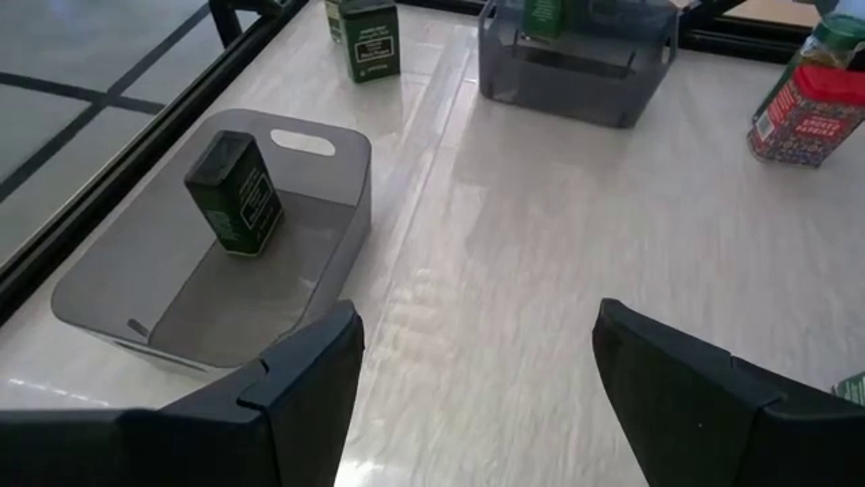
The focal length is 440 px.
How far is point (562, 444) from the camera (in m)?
0.300
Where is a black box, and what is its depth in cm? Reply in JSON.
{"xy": [226, 181], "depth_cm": 33.0}
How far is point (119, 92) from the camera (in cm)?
211.5
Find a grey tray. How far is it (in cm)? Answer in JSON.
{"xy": [193, 305], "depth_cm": 36.3}
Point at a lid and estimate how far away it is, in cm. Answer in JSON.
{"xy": [830, 85], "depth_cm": 45.4}
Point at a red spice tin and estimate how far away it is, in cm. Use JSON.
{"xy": [812, 115], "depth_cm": 46.5}
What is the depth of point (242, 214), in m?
0.356
